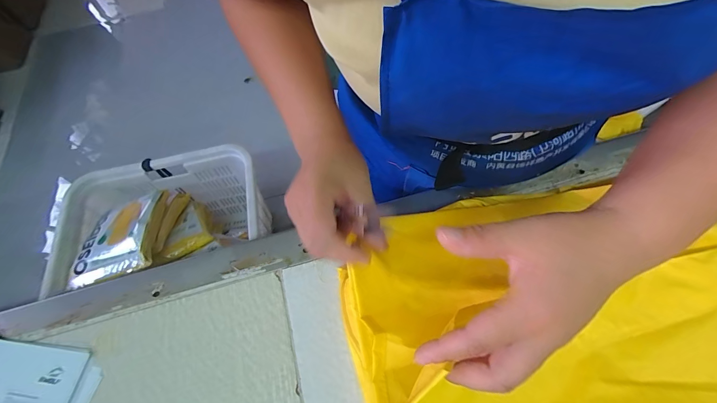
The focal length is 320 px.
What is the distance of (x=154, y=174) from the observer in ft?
3.487

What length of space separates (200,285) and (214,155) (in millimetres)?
751

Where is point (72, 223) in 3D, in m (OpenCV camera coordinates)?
(-0.848, 0.065, 0.937)

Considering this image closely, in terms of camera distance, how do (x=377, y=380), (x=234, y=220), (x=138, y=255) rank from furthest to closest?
(x=234, y=220)
(x=138, y=255)
(x=377, y=380)

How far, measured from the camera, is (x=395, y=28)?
0.529 ft

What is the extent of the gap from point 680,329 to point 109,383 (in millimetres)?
560

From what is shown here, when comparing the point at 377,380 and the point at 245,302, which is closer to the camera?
the point at 377,380

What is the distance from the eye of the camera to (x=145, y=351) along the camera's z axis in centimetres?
34.9

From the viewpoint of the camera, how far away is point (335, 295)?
36.6 centimetres

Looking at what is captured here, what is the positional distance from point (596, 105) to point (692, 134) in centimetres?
6.2

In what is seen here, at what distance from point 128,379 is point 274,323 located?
0.161m

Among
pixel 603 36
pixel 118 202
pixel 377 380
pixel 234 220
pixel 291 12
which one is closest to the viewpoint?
pixel 603 36

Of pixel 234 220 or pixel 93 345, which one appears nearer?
pixel 93 345

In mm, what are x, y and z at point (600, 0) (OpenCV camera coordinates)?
(109, -91, 143)

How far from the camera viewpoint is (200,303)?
0.370 meters

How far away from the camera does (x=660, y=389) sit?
256 mm

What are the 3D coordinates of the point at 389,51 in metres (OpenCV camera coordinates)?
(0.017, -0.082, 0.172)

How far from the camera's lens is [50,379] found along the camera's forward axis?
13.33 inches

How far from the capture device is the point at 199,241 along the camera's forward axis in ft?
3.297

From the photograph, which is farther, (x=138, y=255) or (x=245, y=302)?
(x=138, y=255)

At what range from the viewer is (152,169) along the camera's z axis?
1.046m

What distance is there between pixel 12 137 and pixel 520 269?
2601 millimetres

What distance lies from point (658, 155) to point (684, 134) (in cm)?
1.7
